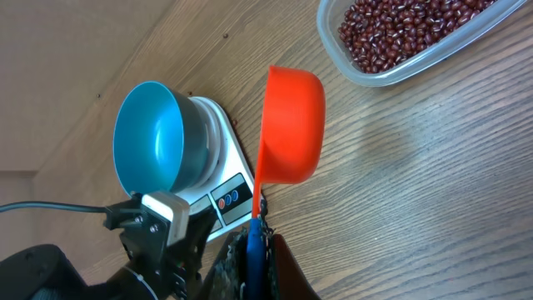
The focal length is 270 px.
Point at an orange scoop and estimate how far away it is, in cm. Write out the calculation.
Pixel: (295, 98)
Edges: (260, 141), (321, 149)
Apparent span = sqrt((321 - 260)**2 + (149 - 141)**2) = 62 px
Real span ~ 2.8 cm
Distance = focal length * real span / apparent span = 270 * 2.8 / 62 = 12.2 cm
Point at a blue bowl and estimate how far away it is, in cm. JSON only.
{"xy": [160, 138], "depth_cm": 44.4}
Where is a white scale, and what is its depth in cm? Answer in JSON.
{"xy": [222, 188], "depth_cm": 39.2}
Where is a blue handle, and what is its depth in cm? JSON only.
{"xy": [256, 251], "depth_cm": 7.7}
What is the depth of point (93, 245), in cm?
64.4
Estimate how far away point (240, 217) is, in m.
0.380
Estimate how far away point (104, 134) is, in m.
0.641
